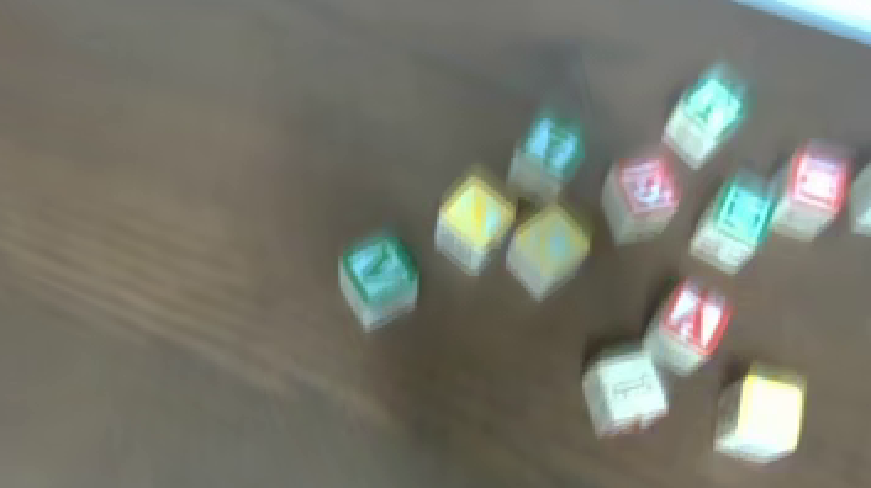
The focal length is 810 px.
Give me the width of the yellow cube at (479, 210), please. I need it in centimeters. Roughly 3.5 centimeters
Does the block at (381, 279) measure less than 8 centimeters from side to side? Yes
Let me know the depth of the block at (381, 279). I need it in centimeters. Roughly 39.6 centimeters
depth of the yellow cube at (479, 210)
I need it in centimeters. Roughly 41.4 centimeters
